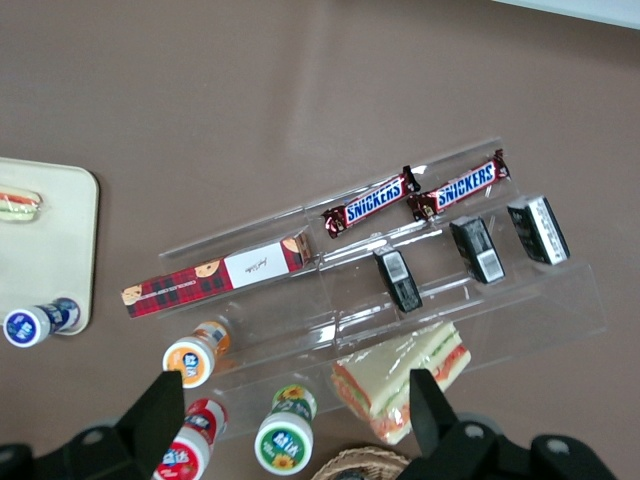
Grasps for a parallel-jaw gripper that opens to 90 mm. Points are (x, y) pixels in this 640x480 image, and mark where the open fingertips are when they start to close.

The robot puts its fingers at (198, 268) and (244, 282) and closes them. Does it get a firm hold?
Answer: No

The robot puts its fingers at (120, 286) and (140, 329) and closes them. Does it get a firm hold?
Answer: No

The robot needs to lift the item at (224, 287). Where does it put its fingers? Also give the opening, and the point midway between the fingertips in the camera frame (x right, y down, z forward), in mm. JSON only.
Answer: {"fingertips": [[211, 253], [225, 299]], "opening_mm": 64, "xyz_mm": [-140, 48, 510]}

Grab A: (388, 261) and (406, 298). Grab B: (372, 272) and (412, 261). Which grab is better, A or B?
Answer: B

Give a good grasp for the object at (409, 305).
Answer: [[375, 284], [416, 267]]

